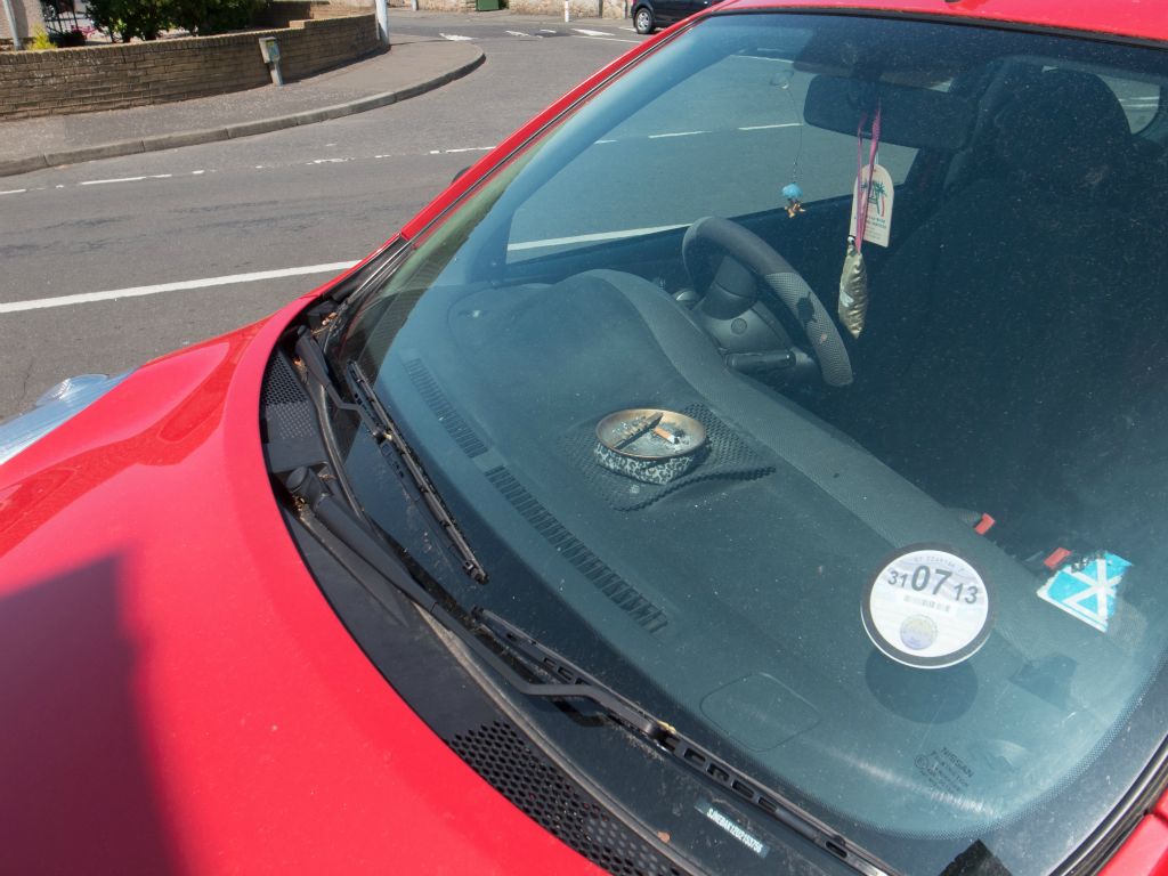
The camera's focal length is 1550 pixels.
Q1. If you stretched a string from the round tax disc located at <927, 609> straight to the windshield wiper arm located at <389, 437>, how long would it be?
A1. That's roughly 46.7 cm.

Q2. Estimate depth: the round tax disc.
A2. 105.2 cm, roughly.

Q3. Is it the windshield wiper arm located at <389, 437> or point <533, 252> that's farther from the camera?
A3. I'd go with point <533, 252>.

